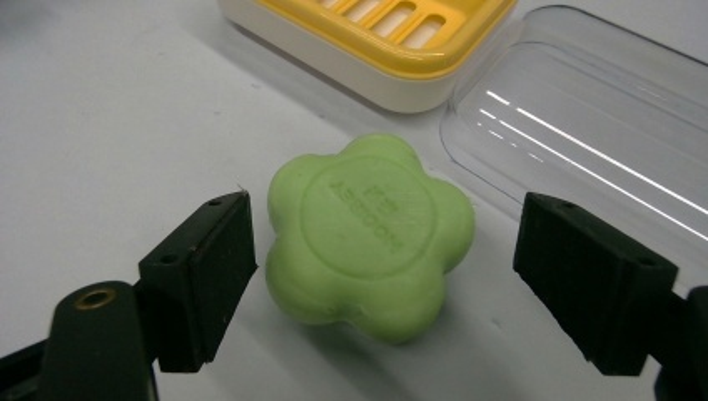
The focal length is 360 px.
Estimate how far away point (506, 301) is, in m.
0.13
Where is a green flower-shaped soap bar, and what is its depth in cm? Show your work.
Position in the image: (368, 233)
Endpoints: (269, 213), (465, 254)
Apparent size = √((465 − 269)² + (254 − 213)²) = 200 px
Real size ≈ 5.8 cm
Depth = focal length × real size / apparent size = 360 × 5.8 / 200 = 10.4 cm
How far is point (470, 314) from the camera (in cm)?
12.4
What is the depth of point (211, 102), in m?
0.17
